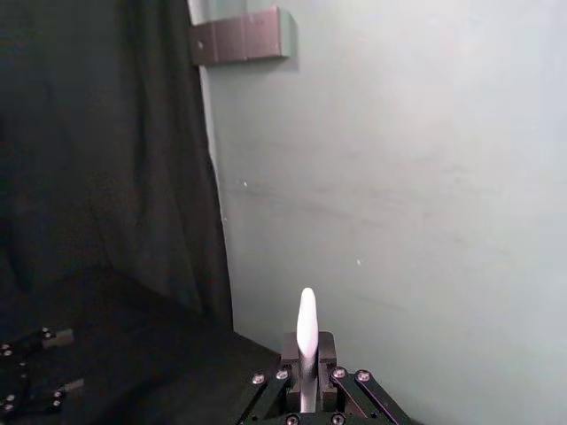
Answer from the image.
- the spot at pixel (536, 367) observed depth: 640 mm
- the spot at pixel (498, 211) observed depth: 600 mm
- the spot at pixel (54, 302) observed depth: 755 mm
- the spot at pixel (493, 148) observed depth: 576 mm
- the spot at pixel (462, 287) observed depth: 674 mm
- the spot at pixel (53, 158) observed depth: 762 mm
